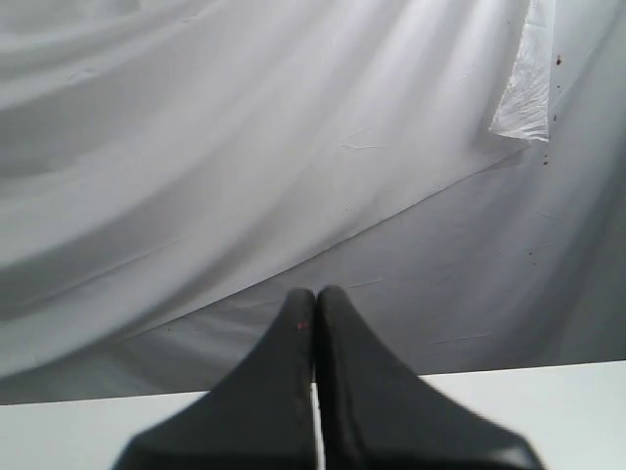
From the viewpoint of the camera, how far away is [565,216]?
1307 millimetres

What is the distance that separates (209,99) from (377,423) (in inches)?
40.31

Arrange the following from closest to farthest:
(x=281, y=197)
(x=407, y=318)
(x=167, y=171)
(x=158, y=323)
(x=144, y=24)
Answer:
(x=144, y=24) → (x=167, y=171) → (x=281, y=197) → (x=158, y=323) → (x=407, y=318)

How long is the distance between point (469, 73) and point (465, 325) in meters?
0.712

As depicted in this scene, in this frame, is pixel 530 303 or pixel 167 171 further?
pixel 530 303

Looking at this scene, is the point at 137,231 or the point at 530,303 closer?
the point at 137,231

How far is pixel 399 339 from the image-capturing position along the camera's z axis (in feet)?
4.551

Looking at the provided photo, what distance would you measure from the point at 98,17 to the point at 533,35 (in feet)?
3.015

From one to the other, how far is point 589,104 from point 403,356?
82.9 cm

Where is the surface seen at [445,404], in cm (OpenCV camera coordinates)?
(1.9, 2.7, 6.7)

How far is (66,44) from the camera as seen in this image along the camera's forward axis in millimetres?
934

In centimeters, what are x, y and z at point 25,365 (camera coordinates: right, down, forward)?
(-71.1, 38.0, 121.3)

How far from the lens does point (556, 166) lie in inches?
48.82

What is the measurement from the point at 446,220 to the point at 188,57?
739 millimetres

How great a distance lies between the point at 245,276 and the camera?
121.9 centimetres

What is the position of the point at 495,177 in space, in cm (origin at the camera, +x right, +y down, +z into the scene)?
(46.6, -8.9, 122.5)

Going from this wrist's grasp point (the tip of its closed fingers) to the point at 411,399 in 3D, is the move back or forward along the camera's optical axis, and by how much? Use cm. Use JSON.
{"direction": "back", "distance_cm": 5.1}

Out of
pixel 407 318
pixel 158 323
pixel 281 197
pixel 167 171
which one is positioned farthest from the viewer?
pixel 407 318

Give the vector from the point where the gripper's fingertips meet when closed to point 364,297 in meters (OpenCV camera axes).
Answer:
(0.143, 0.197, 1.189)

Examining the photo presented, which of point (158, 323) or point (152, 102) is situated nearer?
point (152, 102)

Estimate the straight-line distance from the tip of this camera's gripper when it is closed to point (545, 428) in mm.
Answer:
653

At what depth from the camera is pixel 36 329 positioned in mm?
1179

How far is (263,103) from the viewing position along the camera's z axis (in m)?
1.048

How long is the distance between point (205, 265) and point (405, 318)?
0.578 m

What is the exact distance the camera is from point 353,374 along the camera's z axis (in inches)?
3.03

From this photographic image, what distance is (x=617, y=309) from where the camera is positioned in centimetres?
144.4

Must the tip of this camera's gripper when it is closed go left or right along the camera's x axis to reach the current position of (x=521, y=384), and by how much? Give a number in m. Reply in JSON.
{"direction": "right", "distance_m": 0.308}
